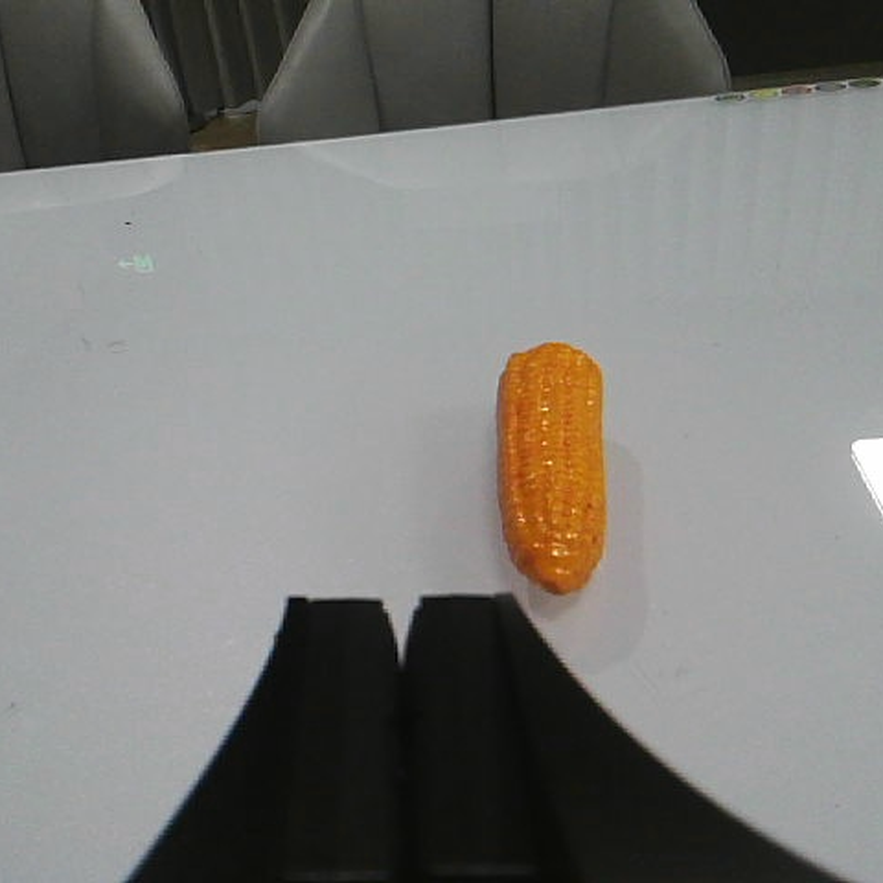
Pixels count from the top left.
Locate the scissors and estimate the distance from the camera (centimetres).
No scissors in view
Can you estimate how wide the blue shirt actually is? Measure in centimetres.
Blue shirt not visible
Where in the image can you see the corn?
554,466
